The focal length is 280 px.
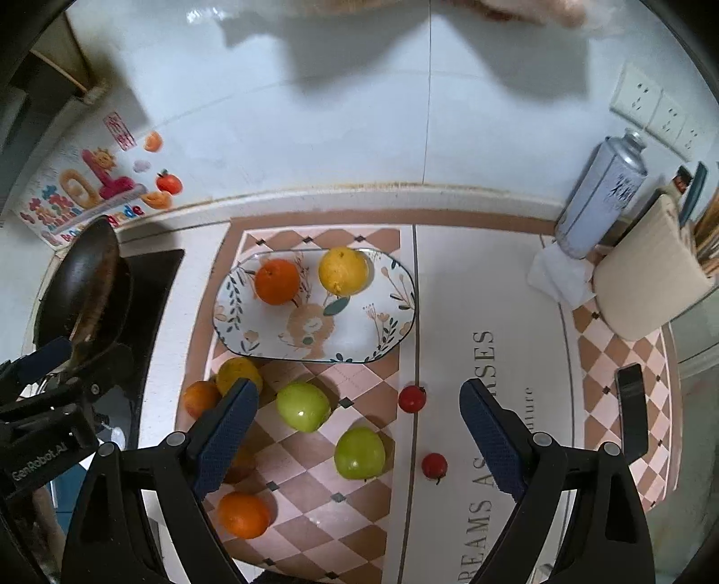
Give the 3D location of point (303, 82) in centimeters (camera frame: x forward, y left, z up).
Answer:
(25.0, 6.6, 26.9)

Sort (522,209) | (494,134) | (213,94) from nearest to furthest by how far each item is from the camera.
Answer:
(213,94) → (494,134) → (522,209)

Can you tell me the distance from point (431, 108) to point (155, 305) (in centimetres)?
53.8

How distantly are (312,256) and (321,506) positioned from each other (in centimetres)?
33.4

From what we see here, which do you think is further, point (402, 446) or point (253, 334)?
point (253, 334)

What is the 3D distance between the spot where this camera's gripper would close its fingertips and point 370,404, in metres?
0.207

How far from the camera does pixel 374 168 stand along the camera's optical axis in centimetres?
38.2

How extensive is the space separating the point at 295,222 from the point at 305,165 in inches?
4.10

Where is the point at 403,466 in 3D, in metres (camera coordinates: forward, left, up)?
(0.283, -0.054, -0.187)

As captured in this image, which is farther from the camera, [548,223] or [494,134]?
[548,223]

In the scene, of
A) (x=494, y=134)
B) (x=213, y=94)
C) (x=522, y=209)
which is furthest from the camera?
(x=522, y=209)

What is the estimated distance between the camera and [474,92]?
241 mm

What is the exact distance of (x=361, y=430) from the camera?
272mm

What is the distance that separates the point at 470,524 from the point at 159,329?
55.3 cm

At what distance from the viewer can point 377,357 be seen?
1.023 feet

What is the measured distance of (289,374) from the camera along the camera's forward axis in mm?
344

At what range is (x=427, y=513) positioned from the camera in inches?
9.95

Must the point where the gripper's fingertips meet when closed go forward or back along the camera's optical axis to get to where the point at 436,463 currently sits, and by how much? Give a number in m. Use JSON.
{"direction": "forward", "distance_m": 0.132}

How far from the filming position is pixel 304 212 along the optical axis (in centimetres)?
45.6

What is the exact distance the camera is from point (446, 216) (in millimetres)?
425

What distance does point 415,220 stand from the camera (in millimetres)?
427

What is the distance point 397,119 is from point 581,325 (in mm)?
398

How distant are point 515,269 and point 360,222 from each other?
25.7 centimetres

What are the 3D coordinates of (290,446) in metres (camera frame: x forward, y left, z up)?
(0.304, 0.083, -0.173)

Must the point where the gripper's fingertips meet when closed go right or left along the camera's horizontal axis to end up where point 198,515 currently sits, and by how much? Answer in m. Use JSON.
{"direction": "left", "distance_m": 0.038}

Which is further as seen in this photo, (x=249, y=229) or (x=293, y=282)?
(x=249, y=229)

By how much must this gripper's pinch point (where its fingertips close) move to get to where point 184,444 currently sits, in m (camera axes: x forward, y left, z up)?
(-0.064, 0.054, -0.006)
